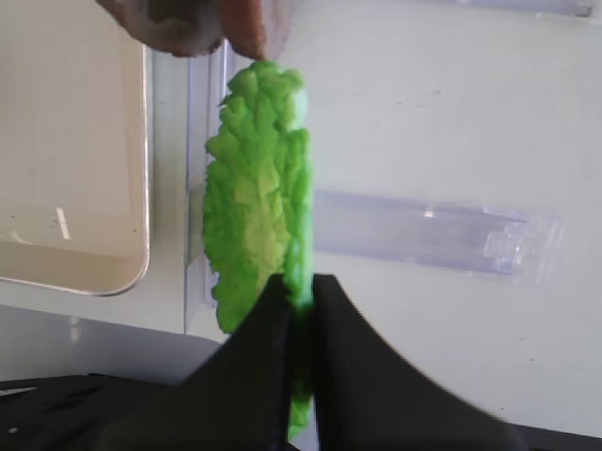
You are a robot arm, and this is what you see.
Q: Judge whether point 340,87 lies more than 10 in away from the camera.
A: No.
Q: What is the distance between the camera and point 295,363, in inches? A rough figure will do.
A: It's about 4 in away.
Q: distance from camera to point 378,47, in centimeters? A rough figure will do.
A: 21 cm or so.
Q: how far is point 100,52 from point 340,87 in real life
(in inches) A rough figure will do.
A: Around 5 in, point to point.
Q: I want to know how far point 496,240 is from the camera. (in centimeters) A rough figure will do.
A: Roughly 24 cm.
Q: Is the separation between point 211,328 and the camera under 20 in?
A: Yes.
